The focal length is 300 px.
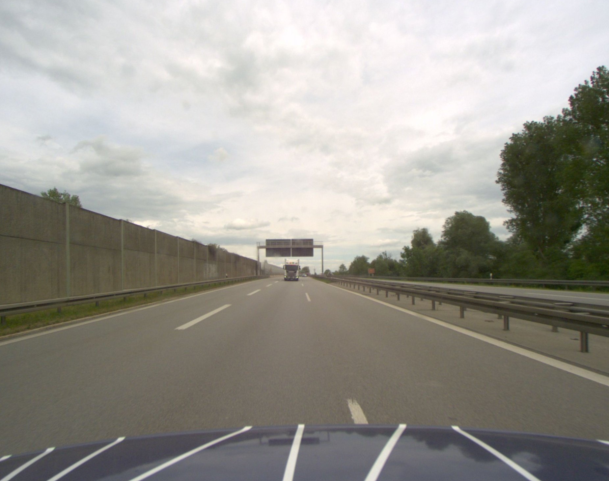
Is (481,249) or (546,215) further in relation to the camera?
(481,249)

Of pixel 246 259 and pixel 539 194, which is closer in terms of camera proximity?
pixel 246 259

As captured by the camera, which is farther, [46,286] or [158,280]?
[158,280]

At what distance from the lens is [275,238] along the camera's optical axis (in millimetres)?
72388

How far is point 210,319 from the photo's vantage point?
10.4 metres

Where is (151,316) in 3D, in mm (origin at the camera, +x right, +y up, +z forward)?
(-6004, -2993, 11387)

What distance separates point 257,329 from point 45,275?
9.31 metres

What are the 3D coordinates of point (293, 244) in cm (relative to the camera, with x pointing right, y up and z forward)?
(-275, -122, 7144)

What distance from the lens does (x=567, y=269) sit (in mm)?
48617

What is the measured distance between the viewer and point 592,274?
140 ft

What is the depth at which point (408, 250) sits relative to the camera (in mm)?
62211

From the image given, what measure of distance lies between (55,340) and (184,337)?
135 inches

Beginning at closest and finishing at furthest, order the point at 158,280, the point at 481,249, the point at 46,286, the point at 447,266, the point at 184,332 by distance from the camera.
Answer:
the point at 184,332 < the point at 46,286 < the point at 158,280 < the point at 481,249 < the point at 447,266

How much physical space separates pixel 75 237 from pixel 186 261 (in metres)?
13.0

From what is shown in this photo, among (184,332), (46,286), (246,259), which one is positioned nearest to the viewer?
(184,332)

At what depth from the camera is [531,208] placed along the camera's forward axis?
61.9 meters

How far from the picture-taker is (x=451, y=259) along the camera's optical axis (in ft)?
221

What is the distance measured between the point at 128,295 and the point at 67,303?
12.7 ft

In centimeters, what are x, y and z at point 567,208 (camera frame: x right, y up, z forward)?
(4719, 536, 5531)

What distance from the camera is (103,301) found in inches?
477

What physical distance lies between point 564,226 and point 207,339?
71142mm

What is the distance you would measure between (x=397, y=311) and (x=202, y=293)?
15900mm

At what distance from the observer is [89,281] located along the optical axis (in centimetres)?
1391
